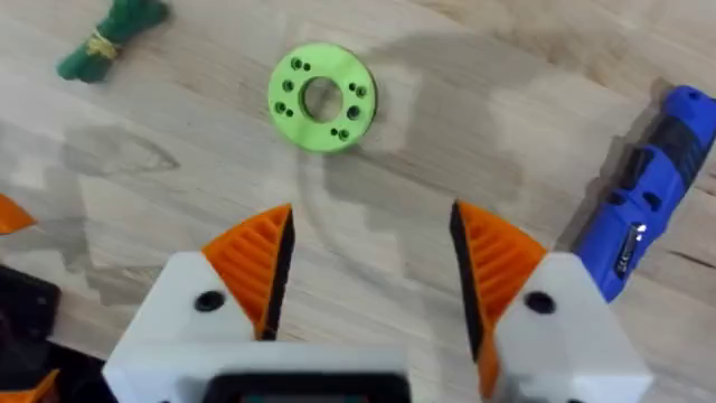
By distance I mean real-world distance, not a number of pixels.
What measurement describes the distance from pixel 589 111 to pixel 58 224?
503 mm

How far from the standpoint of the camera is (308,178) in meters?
0.376

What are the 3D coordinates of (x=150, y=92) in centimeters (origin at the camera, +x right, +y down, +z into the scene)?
(-18.8, -9.1, 36.1)

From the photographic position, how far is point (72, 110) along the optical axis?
0.367m

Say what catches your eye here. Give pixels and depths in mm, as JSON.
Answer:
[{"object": "blue screwdriver", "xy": [649, 207], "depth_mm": 331}, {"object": "dark-green vegetable", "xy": [113, 39], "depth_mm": 335}, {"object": "lime-green disc", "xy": [322, 96], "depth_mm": 353}]

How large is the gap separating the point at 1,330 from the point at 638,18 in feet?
2.139

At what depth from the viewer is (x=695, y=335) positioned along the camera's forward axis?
40.6cm

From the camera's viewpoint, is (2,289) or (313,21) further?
(2,289)

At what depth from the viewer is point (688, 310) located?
0.399m

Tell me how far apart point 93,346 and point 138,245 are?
0.448ft

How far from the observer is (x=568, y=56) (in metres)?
0.340

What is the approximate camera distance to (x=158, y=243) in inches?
15.80

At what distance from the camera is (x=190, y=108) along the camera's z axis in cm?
36.3

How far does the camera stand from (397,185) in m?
0.374

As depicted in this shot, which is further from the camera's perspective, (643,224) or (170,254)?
(170,254)

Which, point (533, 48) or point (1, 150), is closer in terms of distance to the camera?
point (533, 48)

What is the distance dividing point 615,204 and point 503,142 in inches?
4.09

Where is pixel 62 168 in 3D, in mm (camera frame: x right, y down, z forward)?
(-282, -25, 382)
